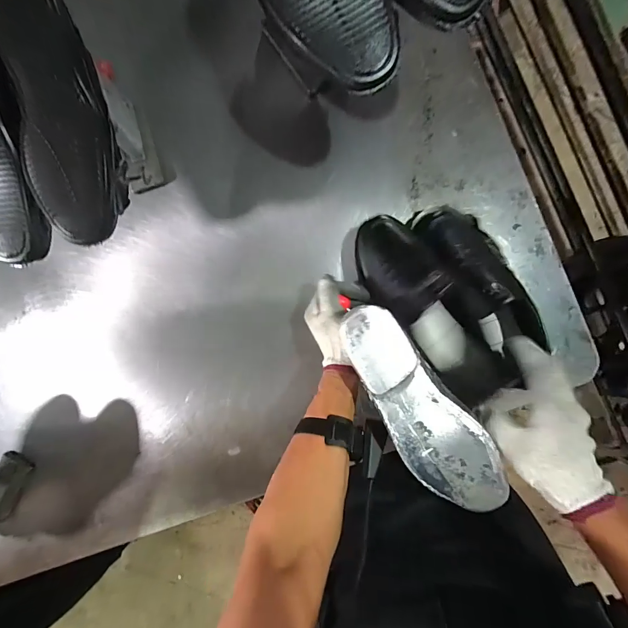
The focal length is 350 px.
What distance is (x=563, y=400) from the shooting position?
1.187ft

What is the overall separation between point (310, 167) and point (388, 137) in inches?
4.92

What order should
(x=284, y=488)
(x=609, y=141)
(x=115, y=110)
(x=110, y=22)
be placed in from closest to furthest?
1. (x=284, y=488)
2. (x=115, y=110)
3. (x=110, y=22)
4. (x=609, y=141)

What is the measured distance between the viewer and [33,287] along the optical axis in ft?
1.97

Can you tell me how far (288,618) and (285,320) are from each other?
0.38 m

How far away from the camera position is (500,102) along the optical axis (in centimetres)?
114.7

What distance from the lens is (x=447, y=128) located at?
1.742 ft

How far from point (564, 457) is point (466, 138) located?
43.9cm

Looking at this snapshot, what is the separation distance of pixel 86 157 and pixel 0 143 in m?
0.12

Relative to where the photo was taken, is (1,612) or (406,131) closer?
(406,131)

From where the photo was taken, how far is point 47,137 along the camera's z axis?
1.248 ft

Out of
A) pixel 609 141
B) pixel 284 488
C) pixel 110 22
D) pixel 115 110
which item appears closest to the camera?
pixel 284 488

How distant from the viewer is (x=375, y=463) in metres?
0.42

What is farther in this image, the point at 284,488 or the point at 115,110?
the point at 115,110

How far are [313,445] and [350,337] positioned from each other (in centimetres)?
13.1

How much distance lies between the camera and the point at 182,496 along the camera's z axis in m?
0.61

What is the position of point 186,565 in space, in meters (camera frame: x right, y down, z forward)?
(-0.540, 1.067, 1.411)

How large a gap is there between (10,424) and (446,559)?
2.560 ft

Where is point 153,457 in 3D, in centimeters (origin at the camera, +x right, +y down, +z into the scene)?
(-28.5, 25.6, 59.8)

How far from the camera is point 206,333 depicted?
58.2 centimetres

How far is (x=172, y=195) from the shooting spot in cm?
57.0

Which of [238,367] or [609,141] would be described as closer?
[238,367]

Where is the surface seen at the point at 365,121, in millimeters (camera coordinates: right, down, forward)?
(76, -291, 540)
